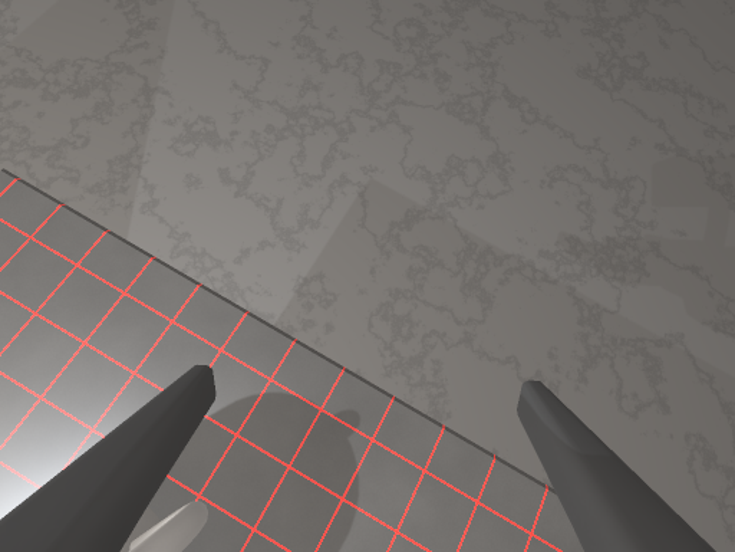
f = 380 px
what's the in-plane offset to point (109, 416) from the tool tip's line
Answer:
12.8 centimeters left / 6.6 centimeters down
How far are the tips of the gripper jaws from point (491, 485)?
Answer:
roughly 13.6 centimeters
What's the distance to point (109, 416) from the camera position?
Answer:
roughly 18.8 centimeters
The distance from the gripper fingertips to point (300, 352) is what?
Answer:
roughly 10.8 centimeters
